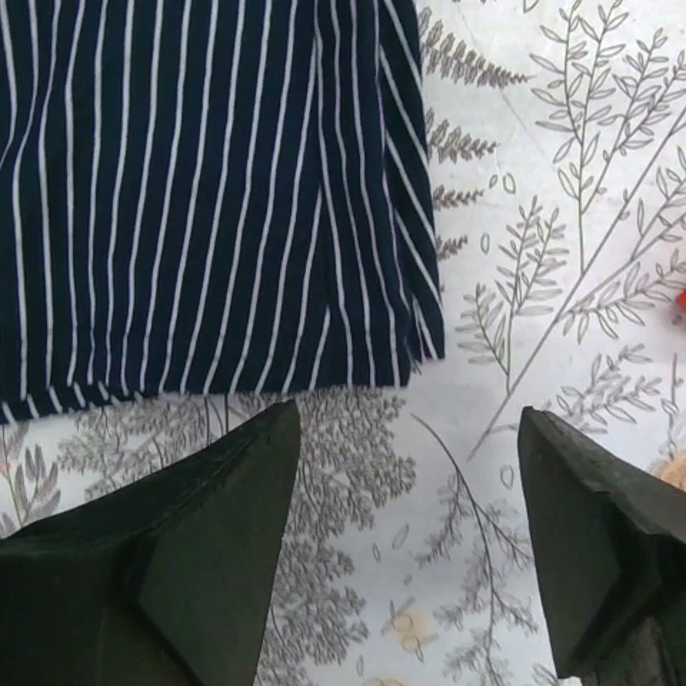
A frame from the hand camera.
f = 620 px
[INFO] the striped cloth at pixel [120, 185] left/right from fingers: left 3 in
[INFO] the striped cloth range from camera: 6 in
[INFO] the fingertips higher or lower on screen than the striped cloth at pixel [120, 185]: lower
